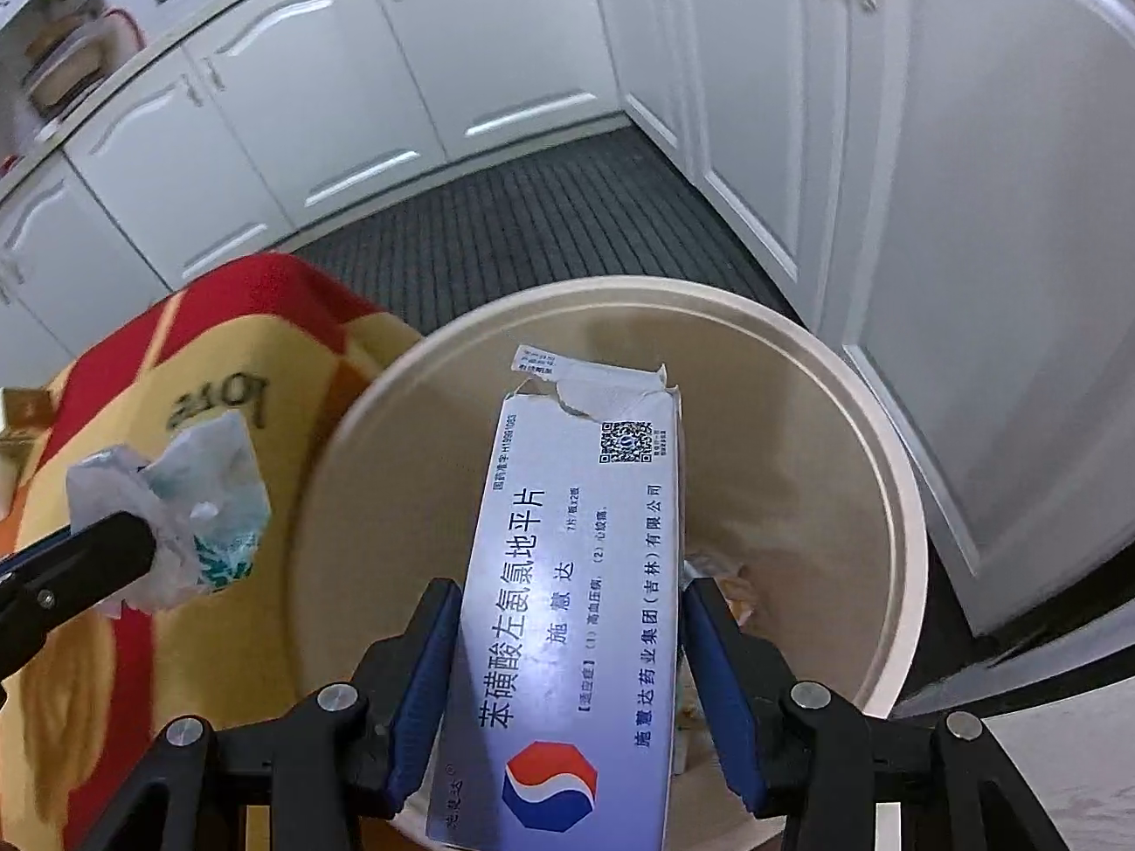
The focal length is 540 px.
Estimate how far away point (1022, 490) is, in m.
0.336
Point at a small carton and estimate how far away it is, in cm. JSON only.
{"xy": [555, 749], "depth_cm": 9.1}
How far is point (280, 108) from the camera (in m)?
0.953
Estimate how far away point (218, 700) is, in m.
0.133
